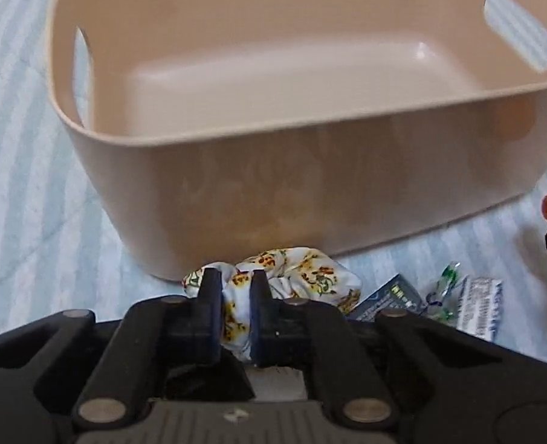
closer to viewer the spot at (30, 26) vs the spot at (286, 330)	The spot at (286, 330)
closer to viewer the spot at (348, 328) vs the spot at (22, 60)	The spot at (348, 328)
closer to viewer the spot at (469, 317) vs the spot at (355, 104)	The spot at (469, 317)
the spot at (288, 49) depth value	0.336 metres
the spot at (286, 330) ↔ the spot at (288, 49) distance	0.287 metres
real distance the spot at (30, 26) to the spot at (22, 60)	0.052 metres
